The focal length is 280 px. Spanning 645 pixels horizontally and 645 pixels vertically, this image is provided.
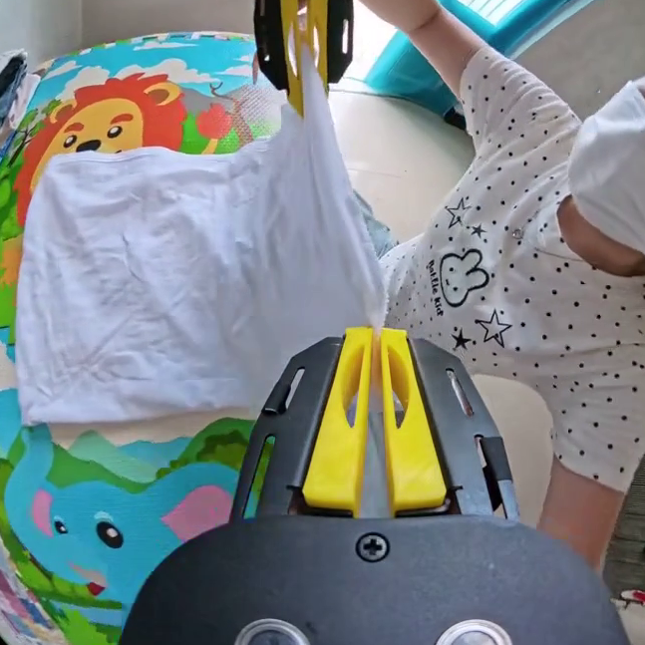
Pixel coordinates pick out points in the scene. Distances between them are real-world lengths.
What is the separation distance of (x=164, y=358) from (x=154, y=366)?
1.7 cm

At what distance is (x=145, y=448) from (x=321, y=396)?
1.128ft

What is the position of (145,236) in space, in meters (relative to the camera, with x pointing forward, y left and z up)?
(0.332, 0.243, 0.111)

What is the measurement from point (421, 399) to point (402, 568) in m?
0.051

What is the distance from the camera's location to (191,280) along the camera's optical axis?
1.116ft

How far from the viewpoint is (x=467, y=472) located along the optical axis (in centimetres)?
5.8

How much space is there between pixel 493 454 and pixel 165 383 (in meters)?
0.352

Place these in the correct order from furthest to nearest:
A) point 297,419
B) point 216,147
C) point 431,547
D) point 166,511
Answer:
point 216,147, point 166,511, point 297,419, point 431,547

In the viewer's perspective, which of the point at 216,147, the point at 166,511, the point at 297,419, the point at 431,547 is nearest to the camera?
the point at 431,547

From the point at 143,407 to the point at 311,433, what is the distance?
33.4cm

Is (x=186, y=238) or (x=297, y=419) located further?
(x=186, y=238)

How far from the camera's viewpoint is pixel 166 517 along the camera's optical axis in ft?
0.949

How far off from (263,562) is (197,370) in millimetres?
322

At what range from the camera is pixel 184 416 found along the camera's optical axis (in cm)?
32.7

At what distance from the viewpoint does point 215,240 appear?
0.349 metres

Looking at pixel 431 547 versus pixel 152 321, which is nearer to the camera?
pixel 431 547

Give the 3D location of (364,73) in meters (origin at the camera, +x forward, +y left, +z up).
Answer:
(1.477, -0.191, 1.739)

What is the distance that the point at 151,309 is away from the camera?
322 mm

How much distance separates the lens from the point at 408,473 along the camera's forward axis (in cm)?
6.2

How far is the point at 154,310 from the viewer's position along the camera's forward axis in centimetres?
32.3

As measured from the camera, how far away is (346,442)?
2.88 inches

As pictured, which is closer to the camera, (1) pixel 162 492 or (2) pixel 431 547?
(2) pixel 431 547

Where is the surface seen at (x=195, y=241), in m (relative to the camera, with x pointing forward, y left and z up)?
(0.346, 0.169, 0.103)
